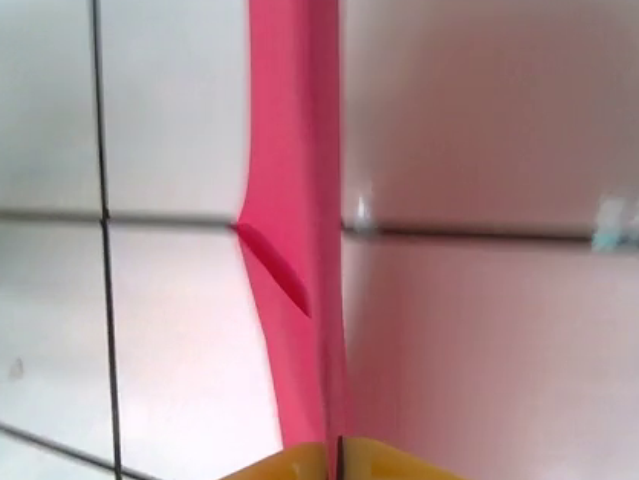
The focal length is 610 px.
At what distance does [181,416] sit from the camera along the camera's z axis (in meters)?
0.217

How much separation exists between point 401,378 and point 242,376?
0.058 m

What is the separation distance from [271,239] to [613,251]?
0.321 ft

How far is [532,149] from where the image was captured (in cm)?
14.6

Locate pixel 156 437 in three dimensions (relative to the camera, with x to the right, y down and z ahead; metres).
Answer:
(-0.061, 0.074, 0.225)

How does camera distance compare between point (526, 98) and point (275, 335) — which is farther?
point (275, 335)

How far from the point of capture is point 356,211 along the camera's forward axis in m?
0.172

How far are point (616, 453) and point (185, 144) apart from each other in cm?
15.5

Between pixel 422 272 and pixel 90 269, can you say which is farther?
pixel 90 269

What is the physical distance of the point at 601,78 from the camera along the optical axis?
13.7 centimetres

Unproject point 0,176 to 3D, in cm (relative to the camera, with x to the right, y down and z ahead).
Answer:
(-13.7, -2.7, 26.0)

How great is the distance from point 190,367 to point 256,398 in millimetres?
29

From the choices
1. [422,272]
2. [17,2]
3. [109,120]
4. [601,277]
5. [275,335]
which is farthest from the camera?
[17,2]

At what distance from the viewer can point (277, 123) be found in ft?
0.601

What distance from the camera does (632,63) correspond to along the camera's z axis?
5.25 inches

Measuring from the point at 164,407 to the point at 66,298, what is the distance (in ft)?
0.209

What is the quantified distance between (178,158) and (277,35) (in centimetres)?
5.4

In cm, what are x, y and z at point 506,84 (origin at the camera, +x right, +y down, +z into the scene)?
(4.6, -3.8, 14.8)

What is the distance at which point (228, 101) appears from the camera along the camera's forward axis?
19.2 cm

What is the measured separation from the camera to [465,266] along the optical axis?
157mm

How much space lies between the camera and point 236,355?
20.1 centimetres

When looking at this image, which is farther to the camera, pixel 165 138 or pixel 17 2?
pixel 17 2

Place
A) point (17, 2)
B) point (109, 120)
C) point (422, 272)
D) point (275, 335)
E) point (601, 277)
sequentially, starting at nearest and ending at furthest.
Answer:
point (601, 277), point (422, 272), point (275, 335), point (109, 120), point (17, 2)
